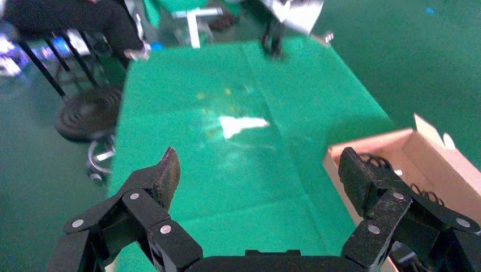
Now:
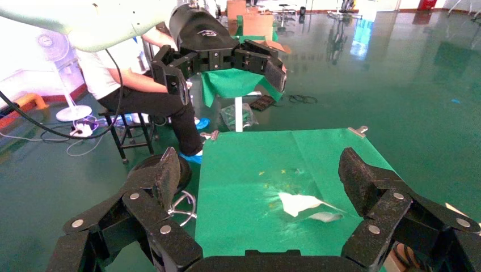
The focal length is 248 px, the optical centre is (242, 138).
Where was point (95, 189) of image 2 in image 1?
[35, 134]
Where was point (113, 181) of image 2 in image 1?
[55, 123]
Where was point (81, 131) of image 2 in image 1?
[5, 68]
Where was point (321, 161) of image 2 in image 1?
[275, 76]
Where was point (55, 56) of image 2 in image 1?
out of view
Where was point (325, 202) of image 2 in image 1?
[276, 124]
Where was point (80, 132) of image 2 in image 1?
[3, 69]
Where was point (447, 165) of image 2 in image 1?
[413, 79]
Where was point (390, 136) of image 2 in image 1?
[360, 52]
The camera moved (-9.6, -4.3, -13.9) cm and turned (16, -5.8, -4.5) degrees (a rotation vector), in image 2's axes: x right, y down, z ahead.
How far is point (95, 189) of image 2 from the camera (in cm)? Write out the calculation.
Same point in image 1: (35, 134)
Lens distortion: small
Corrected for the turn = (35, 134) rotated by (-16, 5.8, 4.5) degrees = (68, 188)
Disparity in x = 68 - 95 = -27 px
Pixels from centre = 68 - 242 = -174 px
Depth = (focal length * move right - pixels from centre * move ahead) / disparity = (248 * (-9.6) - (-174) * (-13.9)) / (-27) = (-2380.8 - 2418.6) / (-27) = -4799.4 / (-27) = 177.8 cm
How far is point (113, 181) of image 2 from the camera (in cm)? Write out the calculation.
Same point in image 1: (55, 123)
Lens distortion: small
Corrected for the turn = (55, 123) rotated by (-16, 5.8, 4.5) degrees = (88, 179)
Disparity in x = 88 - 113 = -25 px
Pixels from centre = 88 - 242 = -154 px
Depth = (focal length * move right - pixels from centre * move ahead) / disparity = (248 * (-9.6) - (-154) * (-13.9)) / (-25) = (-2380.8 - 2140.6) / (-25) = -4521.4 / (-25) = 180.9 cm
